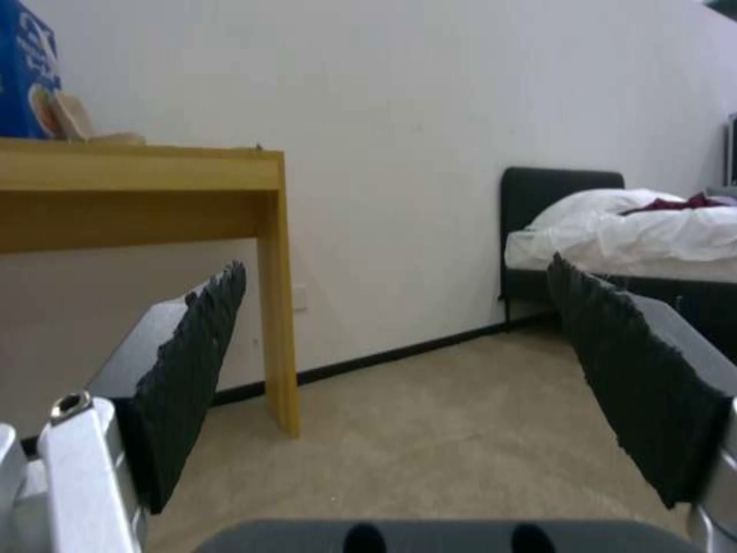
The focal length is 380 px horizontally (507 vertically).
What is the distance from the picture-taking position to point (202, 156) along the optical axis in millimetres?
1241

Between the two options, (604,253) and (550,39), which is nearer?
(604,253)

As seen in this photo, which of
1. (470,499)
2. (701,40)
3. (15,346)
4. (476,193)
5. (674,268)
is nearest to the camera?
(470,499)

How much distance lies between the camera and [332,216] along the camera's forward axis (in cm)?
186.1

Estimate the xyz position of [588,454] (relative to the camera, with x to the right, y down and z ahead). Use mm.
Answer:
(667, 404, 1139)

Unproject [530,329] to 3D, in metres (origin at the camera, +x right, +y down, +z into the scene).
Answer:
(1.060, 0.252, 2.465)

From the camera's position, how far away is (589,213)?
2114 millimetres

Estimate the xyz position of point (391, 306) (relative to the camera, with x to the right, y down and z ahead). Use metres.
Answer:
(0.116, 0.118, 2.047)

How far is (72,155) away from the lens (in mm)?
1087

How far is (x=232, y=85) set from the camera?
1603 millimetres

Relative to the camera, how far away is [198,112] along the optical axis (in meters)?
1.546

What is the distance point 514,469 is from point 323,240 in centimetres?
114.3

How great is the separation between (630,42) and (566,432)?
2.922m

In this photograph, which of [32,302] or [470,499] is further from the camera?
[32,302]

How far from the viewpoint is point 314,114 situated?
5.873 feet

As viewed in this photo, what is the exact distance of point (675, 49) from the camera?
3370 millimetres

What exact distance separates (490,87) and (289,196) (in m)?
1.400

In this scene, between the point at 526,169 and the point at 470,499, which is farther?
the point at 526,169

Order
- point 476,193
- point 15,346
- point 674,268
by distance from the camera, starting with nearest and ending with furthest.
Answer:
1. point 15,346
2. point 674,268
3. point 476,193

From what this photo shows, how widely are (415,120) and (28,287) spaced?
1789 millimetres

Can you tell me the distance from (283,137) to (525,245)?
152.6 cm

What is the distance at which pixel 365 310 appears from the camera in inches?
77.55

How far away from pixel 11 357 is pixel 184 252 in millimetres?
628
